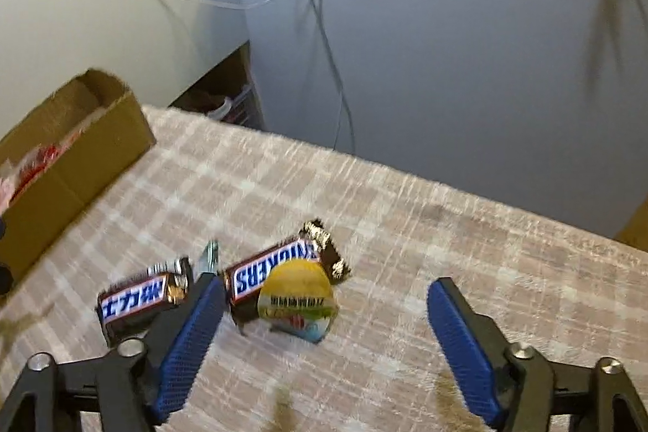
I'm about to grab the yellow egg-shaped snack pack. How wide is it? Tell me briefly.
Around 4.3 cm, I'd say.
Next: the yellow egg-shaped snack pack or the box near <115, 138>, which is closer to the camera? Answer in a sentence.
It looks like the yellow egg-shaped snack pack is nearer.
